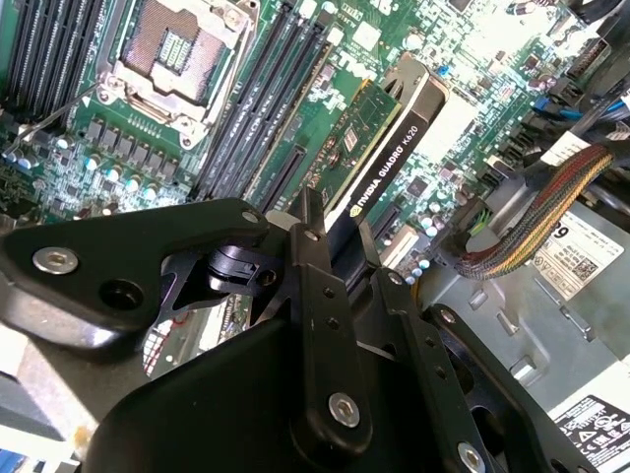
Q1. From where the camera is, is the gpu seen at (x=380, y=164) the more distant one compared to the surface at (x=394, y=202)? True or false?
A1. false

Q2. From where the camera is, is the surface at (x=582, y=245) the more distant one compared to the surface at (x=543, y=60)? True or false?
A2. false

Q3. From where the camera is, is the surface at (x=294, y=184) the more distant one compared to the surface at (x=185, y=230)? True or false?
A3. true

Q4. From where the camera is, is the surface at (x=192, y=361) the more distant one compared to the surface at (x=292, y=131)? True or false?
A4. false

